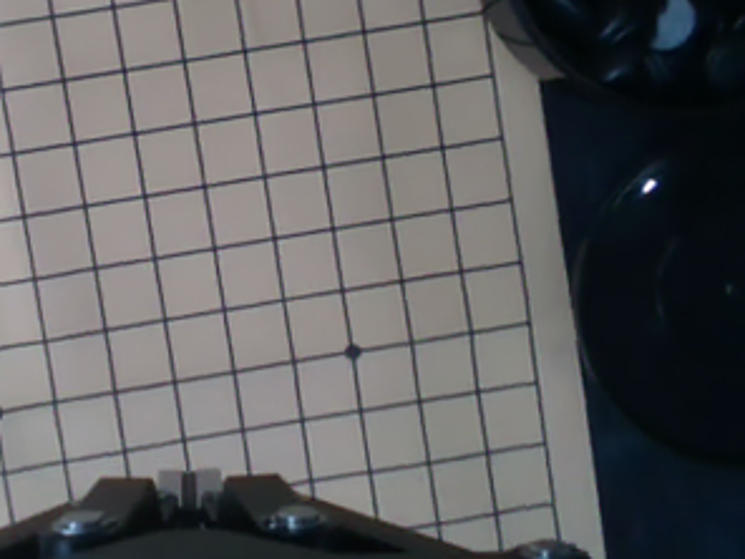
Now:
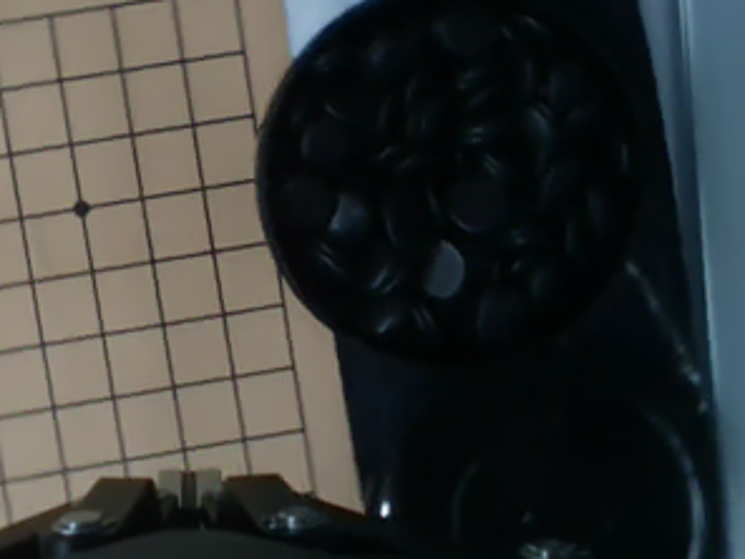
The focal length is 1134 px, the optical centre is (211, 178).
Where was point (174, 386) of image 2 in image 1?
[383, 156]
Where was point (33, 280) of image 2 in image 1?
[246, 50]
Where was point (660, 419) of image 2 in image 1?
out of view
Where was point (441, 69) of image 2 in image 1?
out of view
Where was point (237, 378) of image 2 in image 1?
[446, 149]
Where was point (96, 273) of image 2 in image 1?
[308, 43]
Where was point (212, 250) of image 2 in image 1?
[423, 21]
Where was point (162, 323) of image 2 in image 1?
[372, 93]
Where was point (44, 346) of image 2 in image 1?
[256, 115]
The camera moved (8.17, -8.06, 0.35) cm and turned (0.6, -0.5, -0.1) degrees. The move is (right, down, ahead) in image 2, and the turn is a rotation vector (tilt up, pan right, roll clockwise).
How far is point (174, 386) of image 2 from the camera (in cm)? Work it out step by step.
Match in image 1: (383, 156)
Lens distortion: small
Without the rotation = (383, 156) rotated by (-0.6, 0.5, 0.1) degrees = (393, 168)
Shift in x = 393 - 174 = 219 px
Pixels from centre = 393 - 211 = 182 px
Depth = (focal length × move right - pixels from centre × move ahead) / shift = (1134 × 8.17 - 182 × 0.35) / 219 = (9264.78 - 63.7) / 219 = 9201.08 / 219 = 42.0 cm
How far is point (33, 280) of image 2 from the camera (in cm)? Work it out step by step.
Match in image 1: (246, 50)
Lens distortion: small
Without the rotation = (246, 50) rotated by (-0.6, 0.5, 0.1) degrees = (256, 62)
Shift in x = 256 - 33 = 223 px
Pixels from centre = 256 - 211 = 45 px
Depth = (focal length × move right - pixels from centre × move ahead) / shift = (1134 × 8.17 - 45 × 0.35) / 223 = (9264.78 - 15.75) / 223 = 9249.03 / 223 = 41.5 cm
